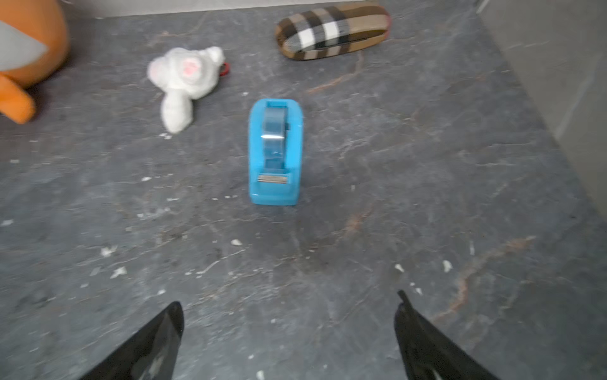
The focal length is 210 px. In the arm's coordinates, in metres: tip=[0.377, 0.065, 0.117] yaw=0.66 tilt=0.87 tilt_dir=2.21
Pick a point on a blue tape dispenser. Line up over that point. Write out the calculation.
Blue tape dispenser: at (275, 155)
Spot straight below the gripper: (291, 300)
Gap right in the image ≈ -0.019 m
Gap up in the image ≈ 0.117 m
Image right, in the arm's axes = (cos(yaw), sin(yaw)) = (cos(0.66), sin(0.66)) = (0.790, 0.613)
Image up, in the arm's axes = (-sin(yaw), cos(yaw)) = (-0.613, 0.790)
Move = gap right × image right + gap up × image up = -0.019 × (0.790, 0.613) + 0.117 × (-0.613, 0.790) = (-0.087, 0.081) m
New position = tip + move = (0.377, 0.065) + (-0.087, 0.081) = (0.290, 0.146) m
Length of the move = √((-0.087)² + 0.081²) = 0.119 m
Lined up to begin with (within 0.02 m)? 0.119 ≥ 0.02, so no
